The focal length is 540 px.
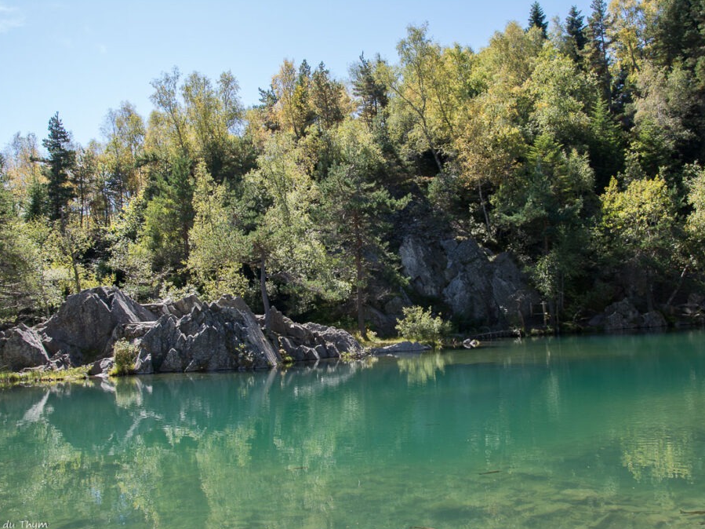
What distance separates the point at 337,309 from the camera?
40.0 meters

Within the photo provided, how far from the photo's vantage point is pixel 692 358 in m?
23.7

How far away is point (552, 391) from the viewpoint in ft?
57.9

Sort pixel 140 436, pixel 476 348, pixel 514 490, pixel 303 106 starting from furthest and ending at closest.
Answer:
pixel 303 106 > pixel 476 348 > pixel 140 436 > pixel 514 490

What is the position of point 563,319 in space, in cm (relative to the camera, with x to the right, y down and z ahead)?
(1681, 434, 4315)

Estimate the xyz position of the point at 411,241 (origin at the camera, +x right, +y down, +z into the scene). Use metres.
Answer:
(4.81, -1.89, 44.36)

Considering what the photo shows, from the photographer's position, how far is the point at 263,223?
35916mm

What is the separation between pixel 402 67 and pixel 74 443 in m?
44.9

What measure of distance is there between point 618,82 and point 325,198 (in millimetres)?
44476

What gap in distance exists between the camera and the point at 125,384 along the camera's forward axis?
2466cm

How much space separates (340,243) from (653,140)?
3143 centimetres

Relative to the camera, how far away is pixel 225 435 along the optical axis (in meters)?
14.0

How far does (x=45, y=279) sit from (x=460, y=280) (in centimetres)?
2952

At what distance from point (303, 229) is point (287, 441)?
2451 centimetres

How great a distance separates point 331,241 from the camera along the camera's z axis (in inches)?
1428

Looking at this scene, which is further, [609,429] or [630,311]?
[630,311]

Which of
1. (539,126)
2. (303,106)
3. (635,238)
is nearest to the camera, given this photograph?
(635,238)

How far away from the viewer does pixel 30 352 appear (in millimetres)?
28127

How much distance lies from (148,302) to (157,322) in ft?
41.2

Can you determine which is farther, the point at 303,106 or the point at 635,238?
the point at 303,106

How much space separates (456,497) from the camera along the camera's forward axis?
8241 millimetres

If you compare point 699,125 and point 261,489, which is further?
point 699,125

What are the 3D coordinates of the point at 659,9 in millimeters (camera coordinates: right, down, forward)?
(32794, -27213, 57889)
